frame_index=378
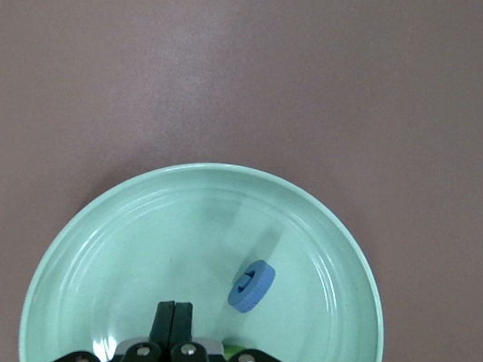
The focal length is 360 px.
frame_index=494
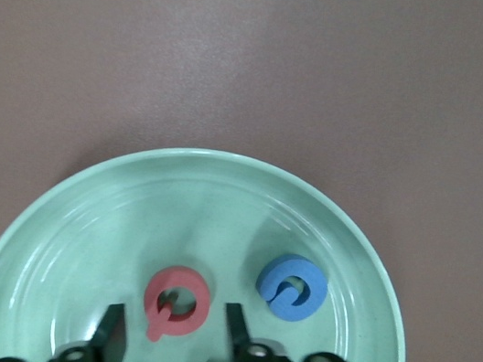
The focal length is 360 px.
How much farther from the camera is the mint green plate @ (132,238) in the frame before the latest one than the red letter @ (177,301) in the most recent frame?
2.8 cm
